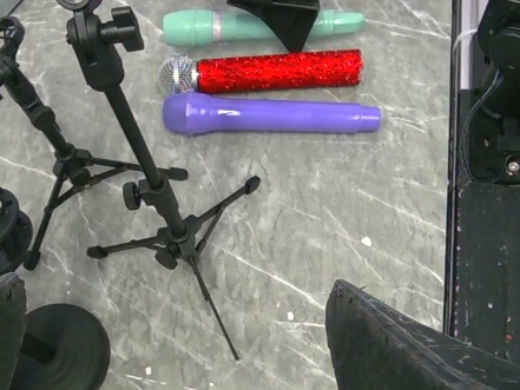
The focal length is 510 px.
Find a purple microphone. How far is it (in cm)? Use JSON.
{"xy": [199, 113], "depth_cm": 55.8}
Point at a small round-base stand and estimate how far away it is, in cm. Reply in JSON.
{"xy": [64, 357], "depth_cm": 48.0}
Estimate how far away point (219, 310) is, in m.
0.49
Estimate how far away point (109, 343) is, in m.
0.50
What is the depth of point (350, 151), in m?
0.55
